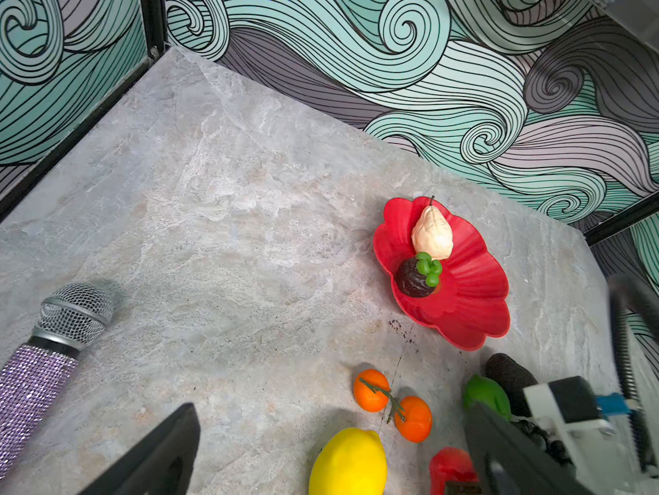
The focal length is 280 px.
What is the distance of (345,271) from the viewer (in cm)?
41.9

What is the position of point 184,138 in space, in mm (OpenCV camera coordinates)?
(-224, -157, 435)

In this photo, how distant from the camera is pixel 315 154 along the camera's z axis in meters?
0.53

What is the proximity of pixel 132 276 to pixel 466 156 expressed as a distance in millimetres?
723

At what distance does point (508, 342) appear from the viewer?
468 mm

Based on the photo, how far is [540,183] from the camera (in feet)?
2.39

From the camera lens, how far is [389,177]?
1.910 feet

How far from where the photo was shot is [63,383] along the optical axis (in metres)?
0.23

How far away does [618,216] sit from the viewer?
768 millimetres

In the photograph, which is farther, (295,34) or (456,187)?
(456,187)

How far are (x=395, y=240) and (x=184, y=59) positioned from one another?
0.50 meters

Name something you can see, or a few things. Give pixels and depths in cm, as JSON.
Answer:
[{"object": "dark mangosteen", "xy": [411, 281], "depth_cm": 40.3}, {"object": "cream pear", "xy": [433, 231], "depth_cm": 44.9}, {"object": "glossy red scalloped fruit bowl", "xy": [473, 291], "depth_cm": 47.5}]

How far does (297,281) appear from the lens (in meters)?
0.38

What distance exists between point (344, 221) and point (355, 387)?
24.4 cm

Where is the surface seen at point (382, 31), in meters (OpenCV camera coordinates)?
(0.099, -0.375, 0.526)

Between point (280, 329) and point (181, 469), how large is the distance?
26.1 centimetres

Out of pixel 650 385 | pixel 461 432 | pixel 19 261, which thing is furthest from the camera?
pixel 650 385

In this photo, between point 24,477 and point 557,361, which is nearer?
point 24,477
